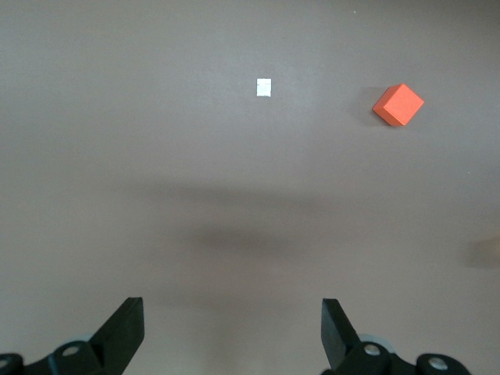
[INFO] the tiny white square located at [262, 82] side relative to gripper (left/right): Right.
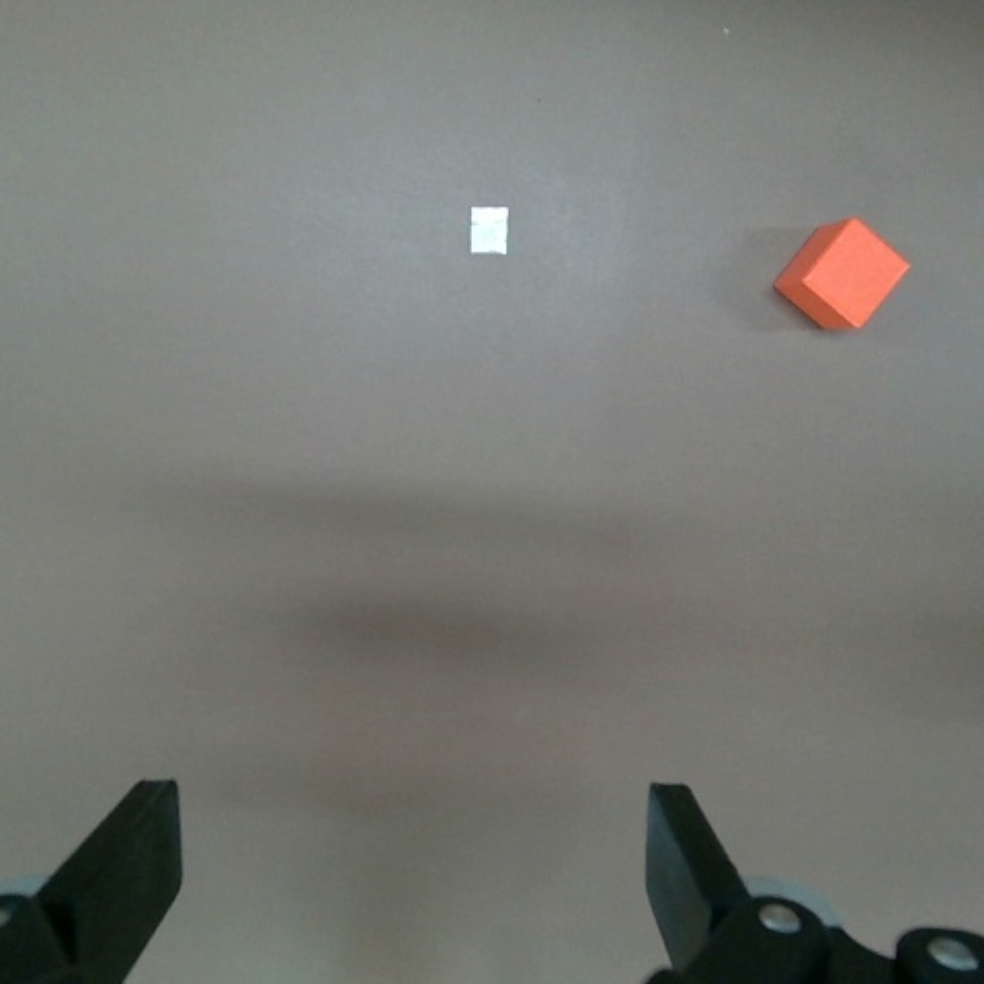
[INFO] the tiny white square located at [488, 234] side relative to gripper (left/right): Right.
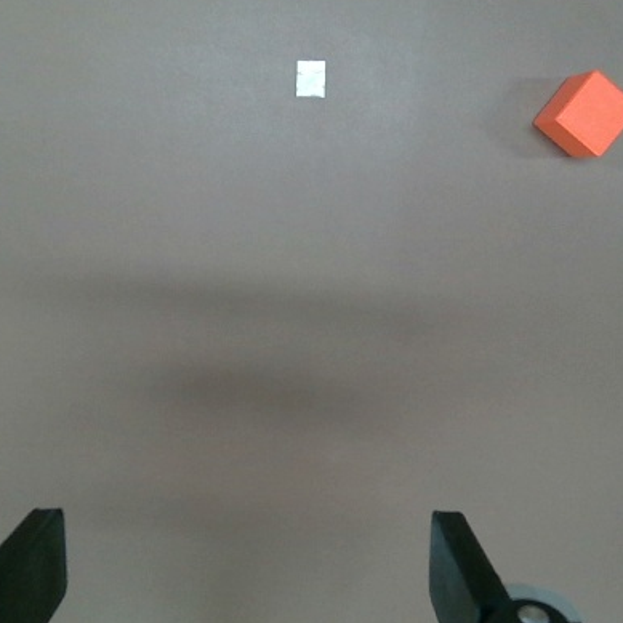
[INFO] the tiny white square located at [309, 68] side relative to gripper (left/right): Right.
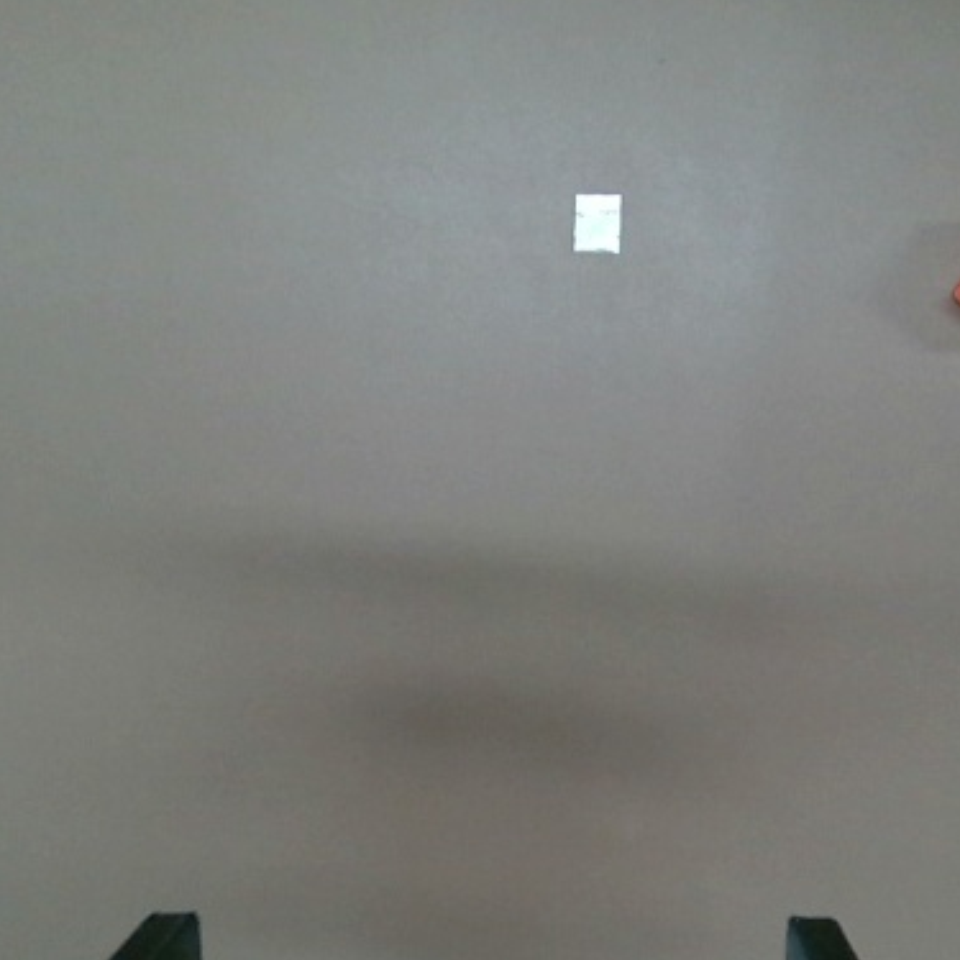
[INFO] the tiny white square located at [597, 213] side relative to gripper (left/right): Right.
